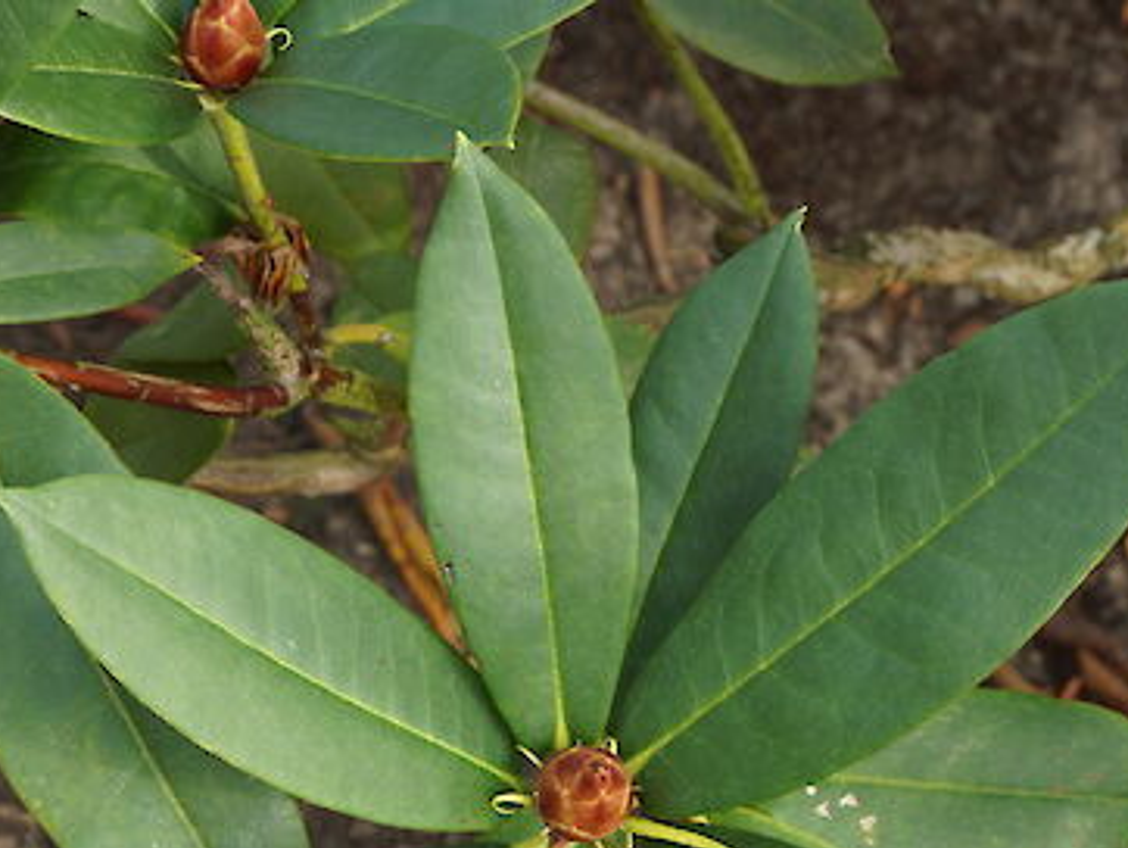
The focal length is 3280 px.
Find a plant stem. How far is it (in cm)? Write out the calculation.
Pixel: (154, 388)
Edges: (7, 353), (288, 406)
Size in pixels = sqrt((288 - 7)^2 + (406 - 353)^2) = 286 px
Real size: about 5.1 cm
Distance = focal length * real size / size in pixels = 3280 * 5.1 / 286 = 58.5 cm
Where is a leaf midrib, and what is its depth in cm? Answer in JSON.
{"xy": [908, 547], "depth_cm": 51.4}
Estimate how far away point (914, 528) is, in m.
0.514
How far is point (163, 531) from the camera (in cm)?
50.1
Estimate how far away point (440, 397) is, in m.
0.524
